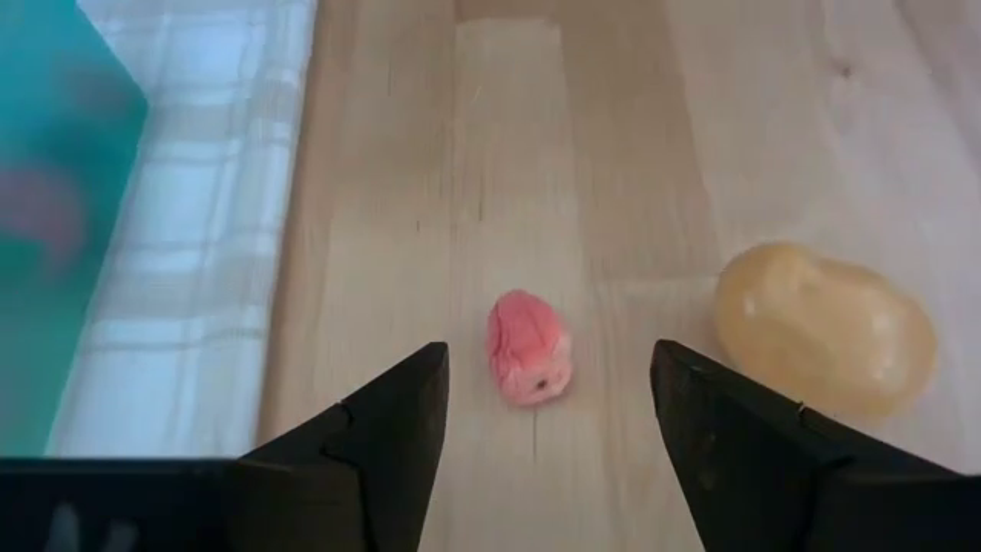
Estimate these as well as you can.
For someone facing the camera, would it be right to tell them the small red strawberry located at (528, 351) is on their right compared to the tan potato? yes
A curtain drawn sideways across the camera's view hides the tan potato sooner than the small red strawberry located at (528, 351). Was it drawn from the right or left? right
